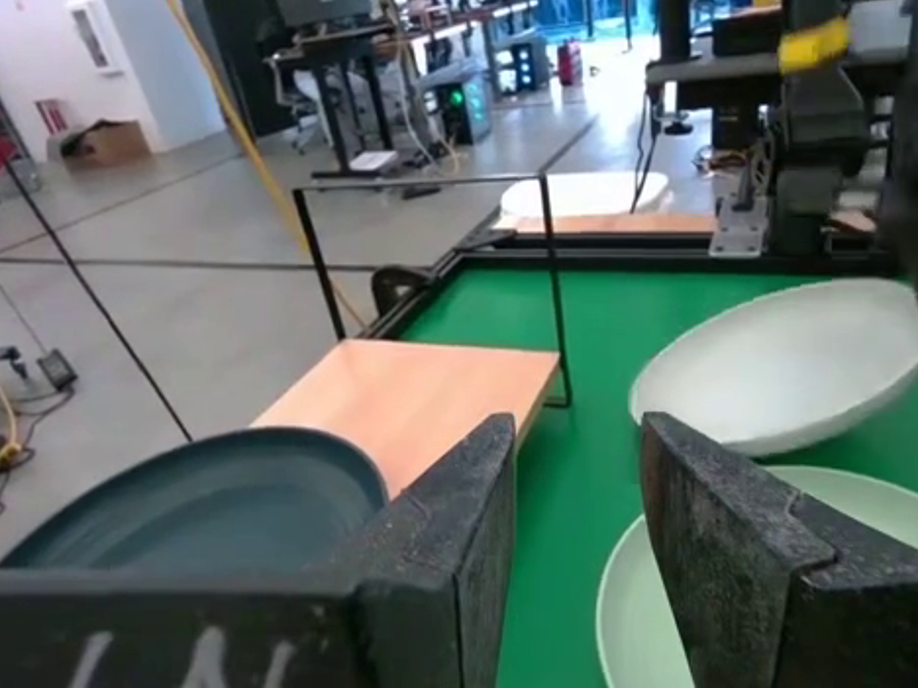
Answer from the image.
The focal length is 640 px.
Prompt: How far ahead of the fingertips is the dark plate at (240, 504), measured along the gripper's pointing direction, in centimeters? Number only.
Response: 20

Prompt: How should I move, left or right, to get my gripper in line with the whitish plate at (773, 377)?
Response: right

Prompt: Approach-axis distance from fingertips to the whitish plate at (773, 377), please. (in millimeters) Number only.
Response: 324

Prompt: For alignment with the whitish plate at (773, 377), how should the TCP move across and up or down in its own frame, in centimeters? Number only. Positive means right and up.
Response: 17, -12

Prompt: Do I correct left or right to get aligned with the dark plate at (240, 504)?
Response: left

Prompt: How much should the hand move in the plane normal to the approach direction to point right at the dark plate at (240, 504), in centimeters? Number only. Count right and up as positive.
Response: -17, -15

